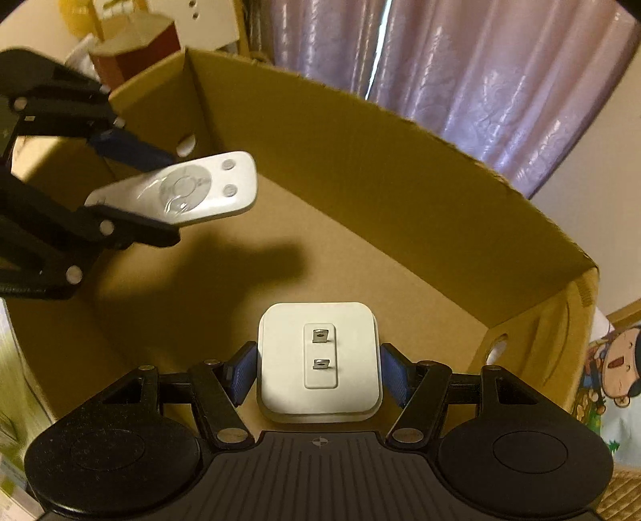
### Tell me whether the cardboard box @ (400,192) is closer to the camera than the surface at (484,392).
No

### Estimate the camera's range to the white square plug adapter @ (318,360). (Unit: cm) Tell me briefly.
The distance between the lens and the white square plug adapter @ (318,360) is 12.3 cm.

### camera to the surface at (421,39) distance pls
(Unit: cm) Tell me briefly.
In camera coordinates, the surface at (421,39) has a depth of 79.9 cm.

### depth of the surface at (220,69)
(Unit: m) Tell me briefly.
The surface at (220,69) lies at roughly 0.176 m from the camera.

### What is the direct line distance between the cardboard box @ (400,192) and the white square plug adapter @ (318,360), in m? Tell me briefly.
Straight-line distance, the cardboard box @ (400,192) to the white square plug adapter @ (318,360): 0.111 m.

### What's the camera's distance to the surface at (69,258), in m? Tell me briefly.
The estimated depth of the surface at (69,258) from the camera is 0.090 m.

